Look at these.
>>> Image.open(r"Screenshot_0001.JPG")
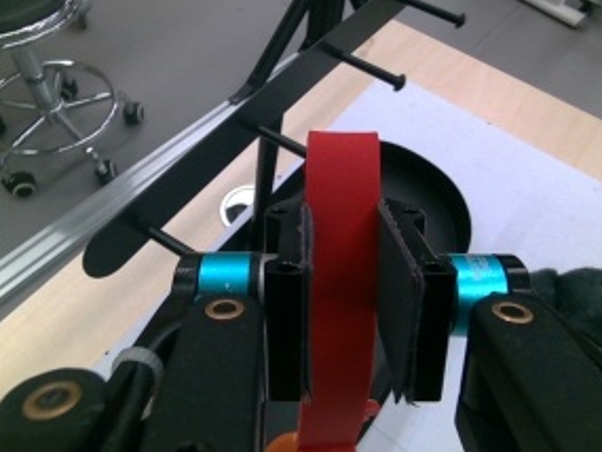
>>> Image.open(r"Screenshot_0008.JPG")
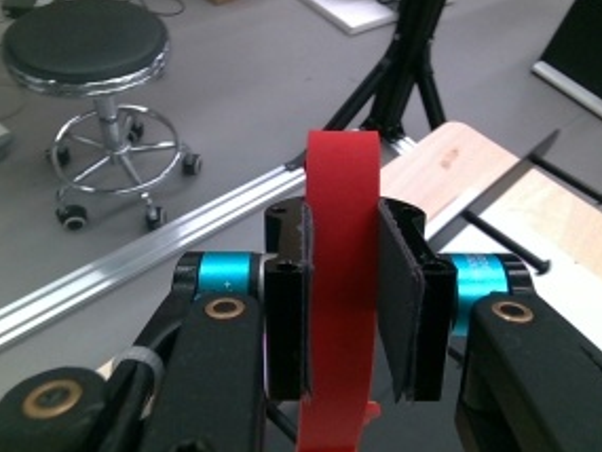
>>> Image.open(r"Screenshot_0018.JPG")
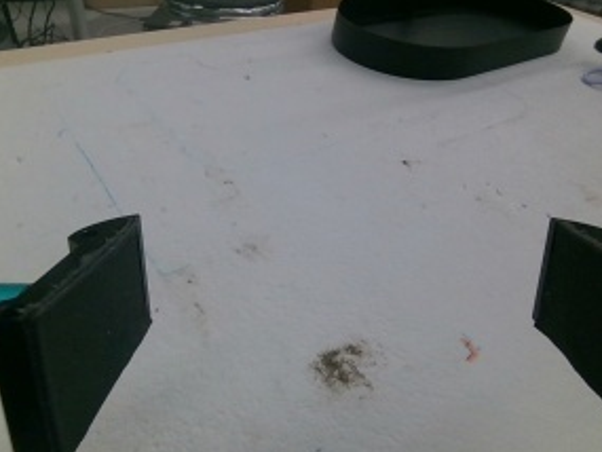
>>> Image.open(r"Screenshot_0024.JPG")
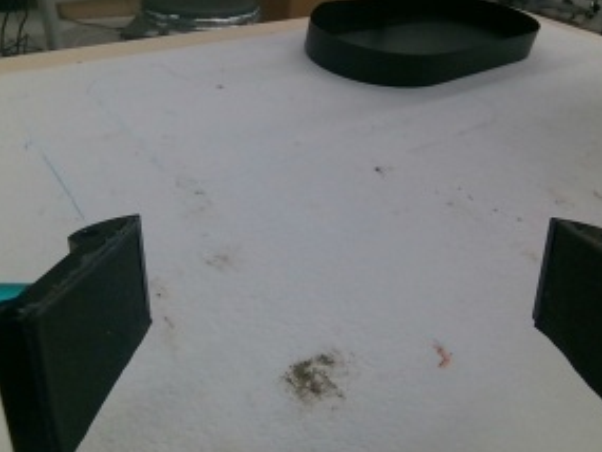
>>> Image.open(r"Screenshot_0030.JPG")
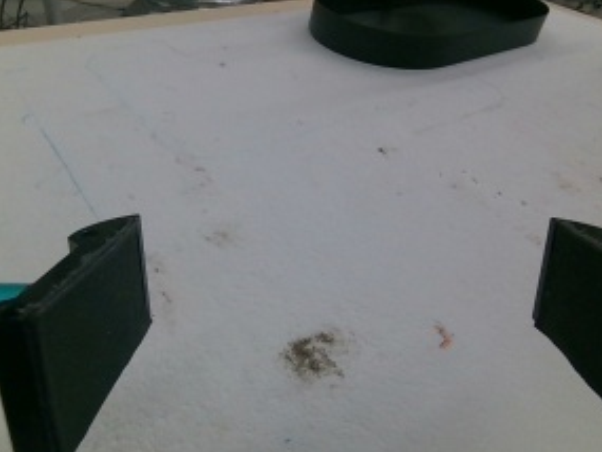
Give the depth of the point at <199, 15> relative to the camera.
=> 450 millimeters.
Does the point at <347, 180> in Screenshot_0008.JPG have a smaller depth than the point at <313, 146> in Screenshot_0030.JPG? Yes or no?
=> Yes.
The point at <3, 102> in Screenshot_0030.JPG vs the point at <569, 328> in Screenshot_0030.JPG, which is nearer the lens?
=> The point at <569, 328> in Screenshot_0030.JPG.
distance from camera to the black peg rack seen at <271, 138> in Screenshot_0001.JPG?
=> 196 millimeters.
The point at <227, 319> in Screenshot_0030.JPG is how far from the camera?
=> 181 millimeters.
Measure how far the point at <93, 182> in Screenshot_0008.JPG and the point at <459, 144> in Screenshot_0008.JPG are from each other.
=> 956 millimeters.
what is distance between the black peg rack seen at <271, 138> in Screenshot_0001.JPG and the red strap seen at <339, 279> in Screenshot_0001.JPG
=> 107 millimeters.
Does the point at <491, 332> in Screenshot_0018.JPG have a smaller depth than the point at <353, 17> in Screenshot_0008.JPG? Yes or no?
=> Yes.
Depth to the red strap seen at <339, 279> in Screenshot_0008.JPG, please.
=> 105 millimeters.
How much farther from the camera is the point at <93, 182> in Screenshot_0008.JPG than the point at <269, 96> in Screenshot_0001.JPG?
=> 978 millimeters.
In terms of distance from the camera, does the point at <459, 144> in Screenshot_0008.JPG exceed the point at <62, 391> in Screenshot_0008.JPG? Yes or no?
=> Yes.
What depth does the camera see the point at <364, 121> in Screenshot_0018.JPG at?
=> 334 millimeters.
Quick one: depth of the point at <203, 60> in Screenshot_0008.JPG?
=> 1638 millimeters.
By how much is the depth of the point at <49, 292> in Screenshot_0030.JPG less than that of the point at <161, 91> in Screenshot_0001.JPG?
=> 1275 millimeters.
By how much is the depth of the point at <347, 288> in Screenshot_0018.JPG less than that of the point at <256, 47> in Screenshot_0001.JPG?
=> 1282 millimeters.
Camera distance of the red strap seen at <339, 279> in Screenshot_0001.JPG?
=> 104 millimeters.
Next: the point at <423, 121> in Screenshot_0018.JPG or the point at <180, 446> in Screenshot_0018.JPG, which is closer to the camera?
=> The point at <180, 446> in Screenshot_0018.JPG.
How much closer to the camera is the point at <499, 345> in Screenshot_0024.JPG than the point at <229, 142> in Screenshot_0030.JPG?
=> 76 millimeters.
